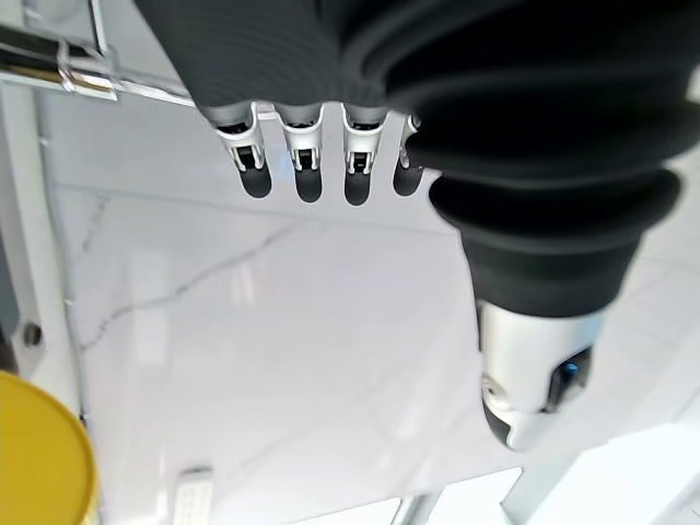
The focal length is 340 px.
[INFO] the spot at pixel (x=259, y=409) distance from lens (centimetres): 69.1
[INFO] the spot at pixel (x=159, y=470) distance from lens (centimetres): 66.5
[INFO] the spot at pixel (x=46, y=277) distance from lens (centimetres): 39.1
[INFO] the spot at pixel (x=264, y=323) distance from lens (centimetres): 60.4
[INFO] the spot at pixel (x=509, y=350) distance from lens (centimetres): 8.4
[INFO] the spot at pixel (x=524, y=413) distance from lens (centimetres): 10.3
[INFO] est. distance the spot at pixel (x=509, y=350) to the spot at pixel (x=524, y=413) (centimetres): 3.2
